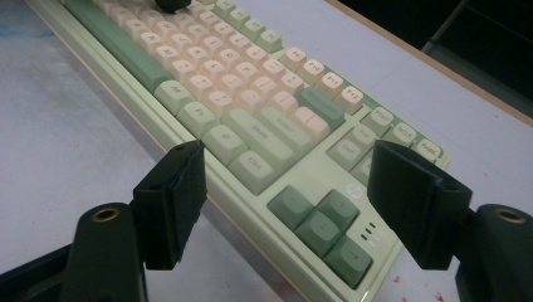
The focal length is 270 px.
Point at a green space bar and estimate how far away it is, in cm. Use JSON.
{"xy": [130, 53], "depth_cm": 18.2}
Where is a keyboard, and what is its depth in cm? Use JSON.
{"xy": [214, 82], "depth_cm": 19.0}
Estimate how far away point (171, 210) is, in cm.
7.0
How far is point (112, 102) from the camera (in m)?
0.187
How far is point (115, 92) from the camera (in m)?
0.182
